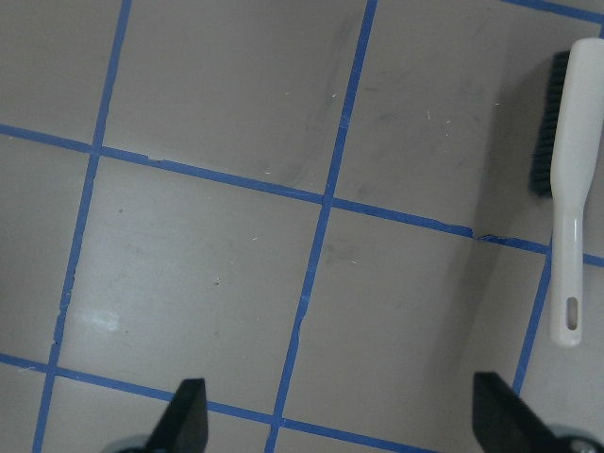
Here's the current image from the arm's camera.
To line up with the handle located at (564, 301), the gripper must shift right.
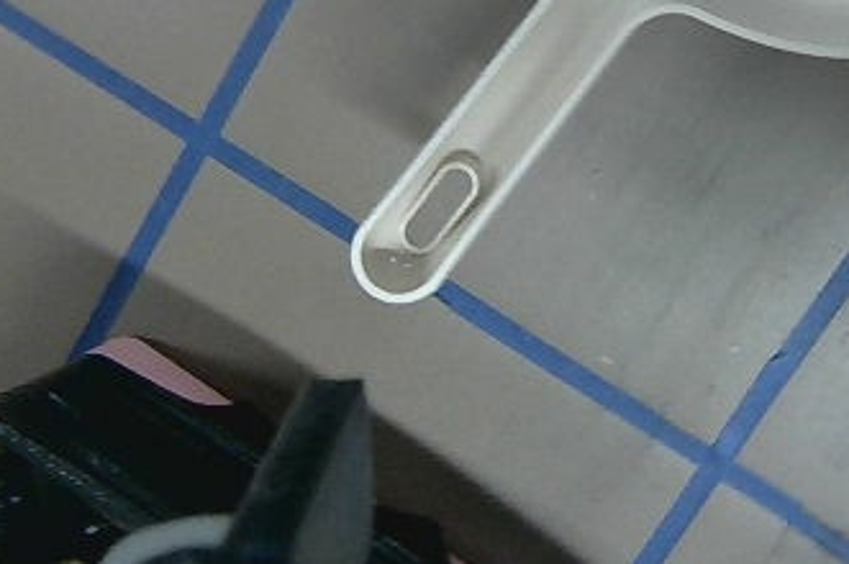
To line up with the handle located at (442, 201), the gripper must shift left.
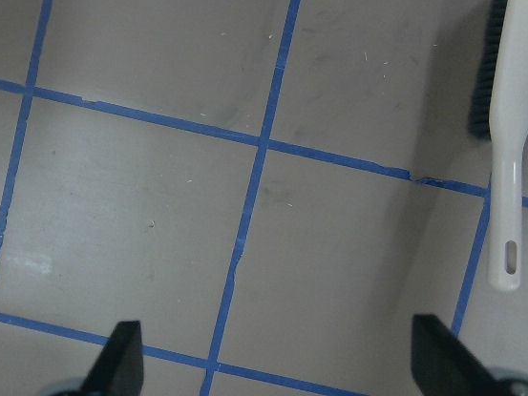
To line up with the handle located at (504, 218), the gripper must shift right.
